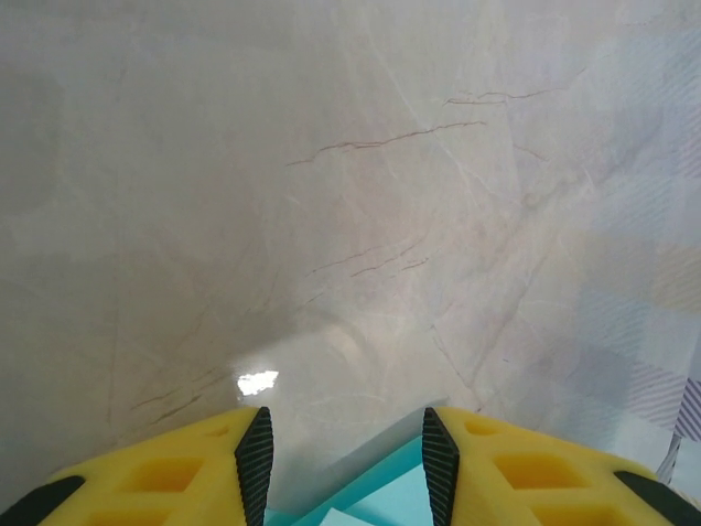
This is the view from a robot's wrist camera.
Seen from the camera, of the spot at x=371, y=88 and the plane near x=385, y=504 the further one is the plane near x=385, y=504.
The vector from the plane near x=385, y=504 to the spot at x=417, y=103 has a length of 4.6 inches.
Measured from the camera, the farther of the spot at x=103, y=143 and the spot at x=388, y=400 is the spot at x=388, y=400.
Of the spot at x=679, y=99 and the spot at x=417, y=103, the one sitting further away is the spot at x=679, y=99.
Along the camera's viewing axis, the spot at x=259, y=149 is 3.4 inches out.
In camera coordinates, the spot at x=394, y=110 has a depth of 4.2 inches.
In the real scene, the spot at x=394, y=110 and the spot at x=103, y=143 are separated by 2.6 inches, point to point.
